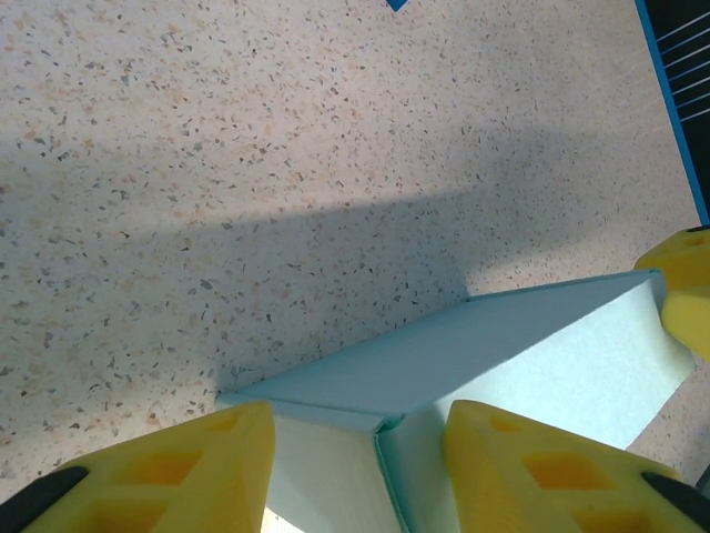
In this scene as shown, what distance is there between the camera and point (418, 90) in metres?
0.266

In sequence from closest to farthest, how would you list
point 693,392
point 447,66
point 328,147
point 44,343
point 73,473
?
point 73,473, point 44,343, point 328,147, point 447,66, point 693,392

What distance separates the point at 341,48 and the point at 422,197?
0.306ft

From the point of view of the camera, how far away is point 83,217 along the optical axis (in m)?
0.152

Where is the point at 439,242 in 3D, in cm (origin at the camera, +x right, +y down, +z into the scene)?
(4.9, -1.3, 25.1)

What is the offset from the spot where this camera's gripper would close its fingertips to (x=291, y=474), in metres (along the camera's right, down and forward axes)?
(-0.019, 0.025, 0.028)

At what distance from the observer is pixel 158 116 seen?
17.3 cm

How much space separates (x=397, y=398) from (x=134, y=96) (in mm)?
154

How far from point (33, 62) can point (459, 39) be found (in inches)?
9.99

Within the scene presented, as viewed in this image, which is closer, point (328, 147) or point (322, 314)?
point (322, 314)

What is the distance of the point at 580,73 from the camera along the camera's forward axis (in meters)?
0.399

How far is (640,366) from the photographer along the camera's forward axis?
0.147 meters

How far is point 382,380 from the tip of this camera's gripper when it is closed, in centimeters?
2.9

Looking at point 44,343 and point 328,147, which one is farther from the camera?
point 328,147

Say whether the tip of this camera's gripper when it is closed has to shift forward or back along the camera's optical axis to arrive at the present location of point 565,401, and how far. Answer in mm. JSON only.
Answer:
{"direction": "forward", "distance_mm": 27}

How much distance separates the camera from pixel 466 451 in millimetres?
80

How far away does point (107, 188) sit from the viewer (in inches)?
6.20

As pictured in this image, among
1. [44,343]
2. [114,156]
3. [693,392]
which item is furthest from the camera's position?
[693,392]

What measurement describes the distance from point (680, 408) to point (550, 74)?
0.317 m

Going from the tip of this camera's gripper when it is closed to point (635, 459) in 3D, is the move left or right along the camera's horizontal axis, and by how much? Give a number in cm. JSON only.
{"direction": "right", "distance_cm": 4.2}

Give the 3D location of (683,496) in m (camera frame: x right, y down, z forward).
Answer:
(0.043, 0.030, 0.057)

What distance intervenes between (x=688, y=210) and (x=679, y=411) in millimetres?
241

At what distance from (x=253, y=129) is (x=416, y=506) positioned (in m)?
0.167

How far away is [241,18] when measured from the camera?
0.667ft

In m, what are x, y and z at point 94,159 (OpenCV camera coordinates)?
(-0.096, -0.039, 0.157)

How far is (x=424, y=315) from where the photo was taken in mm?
233

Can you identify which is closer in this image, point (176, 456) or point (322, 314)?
point (176, 456)
